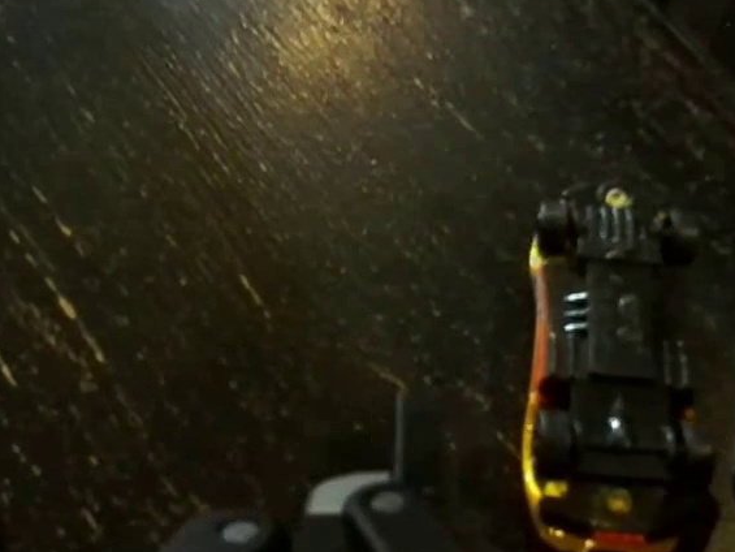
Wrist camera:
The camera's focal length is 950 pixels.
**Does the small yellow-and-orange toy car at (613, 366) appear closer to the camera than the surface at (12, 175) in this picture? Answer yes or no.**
Yes

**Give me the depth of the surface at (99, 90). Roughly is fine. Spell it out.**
Two hundred sixteen millimetres

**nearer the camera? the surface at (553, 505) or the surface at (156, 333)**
The surface at (553, 505)

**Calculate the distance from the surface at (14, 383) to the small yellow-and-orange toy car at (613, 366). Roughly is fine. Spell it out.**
One hundred twelve millimetres

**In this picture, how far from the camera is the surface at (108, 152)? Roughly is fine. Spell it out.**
Two hundred nine millimetres

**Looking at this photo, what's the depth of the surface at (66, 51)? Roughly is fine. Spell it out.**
Two hundred twenty millimetres

